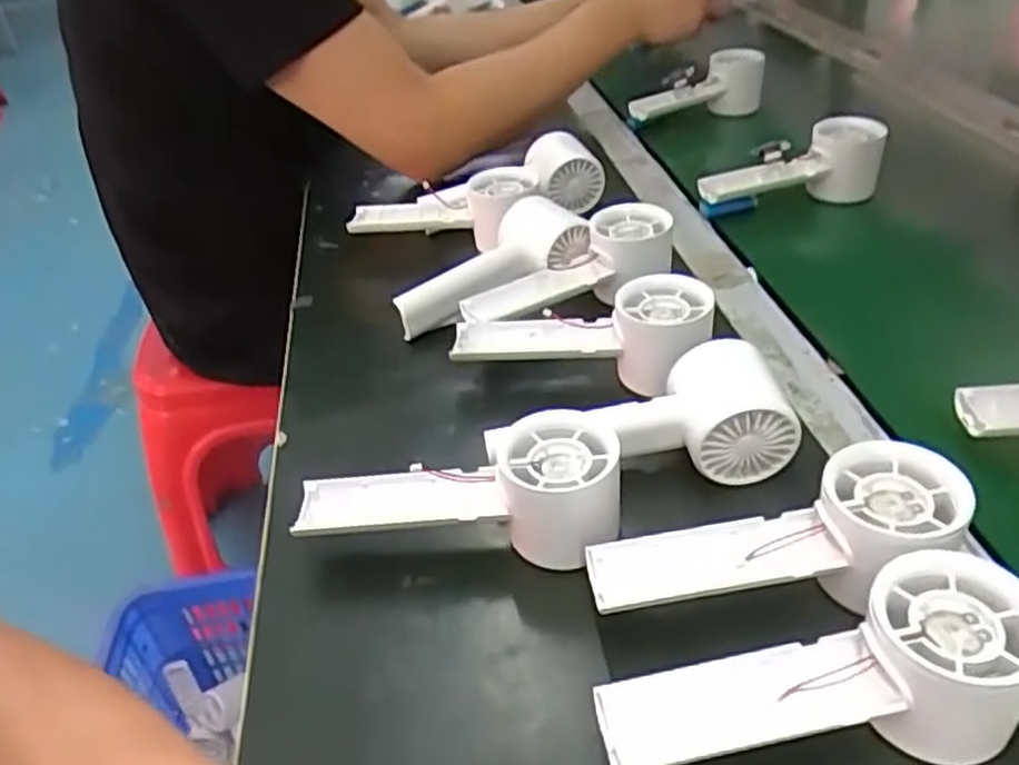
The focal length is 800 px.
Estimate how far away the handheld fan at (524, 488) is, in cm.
39.9
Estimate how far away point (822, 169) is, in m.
0.652
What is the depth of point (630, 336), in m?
0.469
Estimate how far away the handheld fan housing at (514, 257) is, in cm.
57.6
